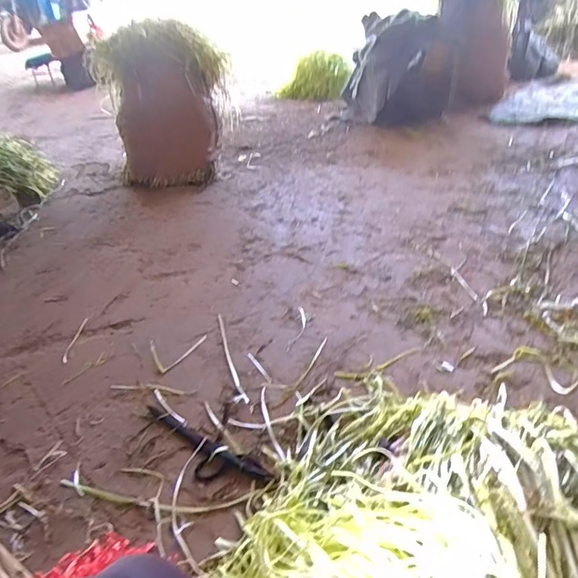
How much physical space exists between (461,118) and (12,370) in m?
2.334

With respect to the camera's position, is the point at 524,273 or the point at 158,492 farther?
the point at 524,273

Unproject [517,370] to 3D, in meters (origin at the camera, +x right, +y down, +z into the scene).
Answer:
(0.515, 0.184, 1.056)

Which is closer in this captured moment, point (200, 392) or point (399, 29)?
point (200, 392)

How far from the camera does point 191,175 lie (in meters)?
2.123

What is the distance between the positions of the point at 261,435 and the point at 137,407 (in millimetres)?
306

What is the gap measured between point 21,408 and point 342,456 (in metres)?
0.746

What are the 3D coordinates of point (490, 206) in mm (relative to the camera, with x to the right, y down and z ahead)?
(733, -301, 1704)

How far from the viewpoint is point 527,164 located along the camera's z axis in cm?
193.6

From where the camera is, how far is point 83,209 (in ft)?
6.615

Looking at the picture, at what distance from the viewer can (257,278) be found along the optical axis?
1.455 m

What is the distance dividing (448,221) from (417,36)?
3.993 ft

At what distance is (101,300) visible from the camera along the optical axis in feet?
4.592

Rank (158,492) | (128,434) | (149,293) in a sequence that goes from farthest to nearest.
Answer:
(149,293)
(128,434)
(158,492)

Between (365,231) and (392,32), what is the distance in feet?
4.010

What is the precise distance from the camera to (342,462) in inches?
34.59

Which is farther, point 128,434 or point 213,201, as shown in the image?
point 213,201

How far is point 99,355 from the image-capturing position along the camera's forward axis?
1.218 m

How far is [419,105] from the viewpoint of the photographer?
8.151ft

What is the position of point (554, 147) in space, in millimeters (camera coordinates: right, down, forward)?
(1145, -608, 2021)

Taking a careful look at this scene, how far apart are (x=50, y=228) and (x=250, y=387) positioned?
1273 millimetres

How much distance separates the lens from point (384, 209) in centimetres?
174.4

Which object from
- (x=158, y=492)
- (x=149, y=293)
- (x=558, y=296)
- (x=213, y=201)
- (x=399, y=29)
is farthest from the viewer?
(x=399, y=29)
